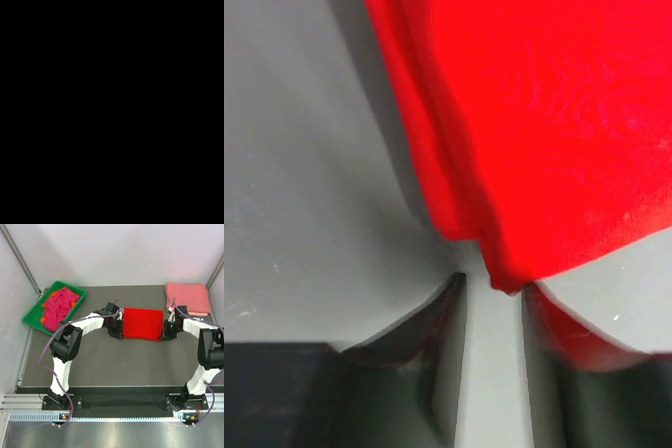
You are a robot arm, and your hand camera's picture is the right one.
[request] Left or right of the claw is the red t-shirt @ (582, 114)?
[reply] right
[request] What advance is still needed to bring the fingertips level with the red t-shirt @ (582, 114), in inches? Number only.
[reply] 1.0
